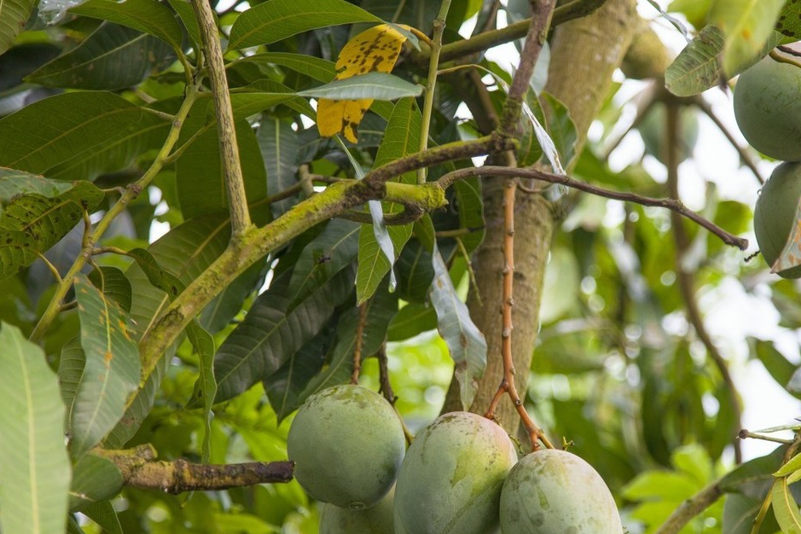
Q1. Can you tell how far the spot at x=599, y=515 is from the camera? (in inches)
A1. 39.4 inches.

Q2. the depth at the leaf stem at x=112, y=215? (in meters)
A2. 0.970 meters.

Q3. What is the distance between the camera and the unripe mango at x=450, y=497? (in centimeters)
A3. 100.5 centimeters.

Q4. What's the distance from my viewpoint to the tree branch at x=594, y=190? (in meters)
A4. 0.978 meters.

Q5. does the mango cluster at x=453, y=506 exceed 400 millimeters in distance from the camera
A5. Yep.

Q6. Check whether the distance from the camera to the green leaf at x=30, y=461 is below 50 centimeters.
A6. Nope.

